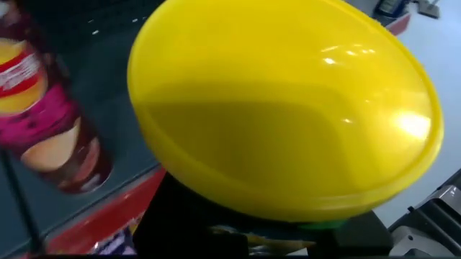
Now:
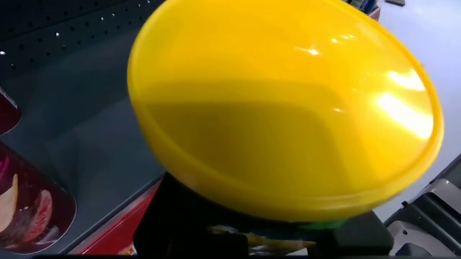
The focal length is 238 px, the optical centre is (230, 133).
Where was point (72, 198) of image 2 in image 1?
[111, 155]
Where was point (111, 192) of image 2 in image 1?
[144, 154]
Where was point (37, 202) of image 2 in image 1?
[88, 147]
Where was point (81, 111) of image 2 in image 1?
[121, 84]
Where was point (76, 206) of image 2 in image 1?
[114, 163]
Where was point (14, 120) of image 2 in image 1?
[66, 86]
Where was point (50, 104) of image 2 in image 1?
[96, 76]
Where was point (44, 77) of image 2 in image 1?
[92, 52]
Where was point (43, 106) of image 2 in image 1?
[90, 77]
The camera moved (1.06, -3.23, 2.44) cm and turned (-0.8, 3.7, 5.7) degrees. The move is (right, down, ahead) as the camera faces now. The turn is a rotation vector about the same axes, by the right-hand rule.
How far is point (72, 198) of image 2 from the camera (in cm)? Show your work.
Same point in image 1: (111, 155)
Lens distortion: small
With the camera's turn undone = (111, 155) rotated by (0.8, -3.7, -5.7) degrees = (94, 165)
Disparity in y = 165 − 198 = -33 px
Pixels from centre = 165 − 133 = 32 px
Depth = (focal length × move down − pixels from centre × move ahead) ÷ disparity = (238 × (-3.23) − 32 × 2.44) ÷ (-33) = (-768.74 − 78.08) ÷ (-33) = -846.82 ÷ (-33) = 25.7 cm
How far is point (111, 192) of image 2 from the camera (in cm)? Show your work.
Same point in image 1: (144, 154)
Lens distortion: small
With the camera's turn undone = (144, 154) rotated by (0.8, -3.7, -5.7) degrees = (129, 161)
Disparity in y = 161 − 192 = -31 px
Pixels from centre = 161 − 133 = 28 px
Depth = (focal length × move down − pixels from centre × move ahead) ÷ disparity = (238 × (-3.23) − 28 × 2.44) ÷ (-31) = (-768.74 − 68.32) ÷ (-31) = -837.06 ÷ (-31) = 27.0 cm
